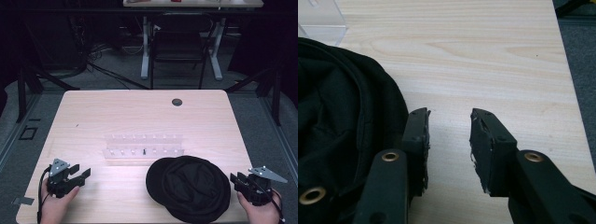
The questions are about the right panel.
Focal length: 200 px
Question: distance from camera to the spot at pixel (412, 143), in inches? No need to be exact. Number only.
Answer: 3

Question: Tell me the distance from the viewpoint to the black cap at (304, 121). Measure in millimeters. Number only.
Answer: 126

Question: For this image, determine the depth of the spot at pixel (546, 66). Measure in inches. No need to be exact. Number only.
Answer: 8

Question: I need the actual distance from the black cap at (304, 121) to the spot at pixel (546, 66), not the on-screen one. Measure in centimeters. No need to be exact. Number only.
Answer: 21

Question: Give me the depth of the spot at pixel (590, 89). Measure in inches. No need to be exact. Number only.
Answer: 37

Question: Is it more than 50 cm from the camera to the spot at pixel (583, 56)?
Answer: Yes.

